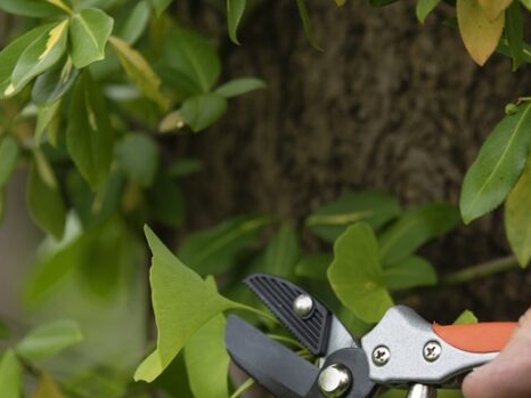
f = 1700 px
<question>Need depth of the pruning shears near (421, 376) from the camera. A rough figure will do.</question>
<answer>Somewhere near 70 cm.</answer>
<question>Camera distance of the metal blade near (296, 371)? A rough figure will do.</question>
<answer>Depth: 71 cm.</answer>
